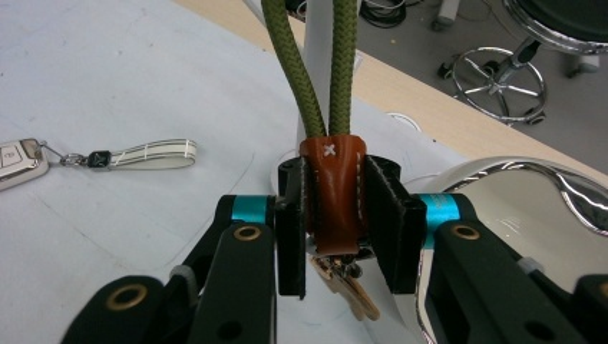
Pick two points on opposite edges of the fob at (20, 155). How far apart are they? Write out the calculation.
Real span ≈ 3.5 cm
Edges: (17, 140), (25, 181)
Span in pixels = √((25 - 17)² + (181 - 140)²) = 42 px
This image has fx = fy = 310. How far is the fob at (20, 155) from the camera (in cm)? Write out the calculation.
Depth = focal length · real span / span in pixels = 310 · 3.5 / 42 = 25.8 cm
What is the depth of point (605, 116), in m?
1.15
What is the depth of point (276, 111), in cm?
30.2
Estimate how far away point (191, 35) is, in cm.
33.9
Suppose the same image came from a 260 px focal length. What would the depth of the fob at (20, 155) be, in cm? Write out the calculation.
Depth = focal length · real span / span in pixels = 260 · 3.5 / 42 = 21.7 cm
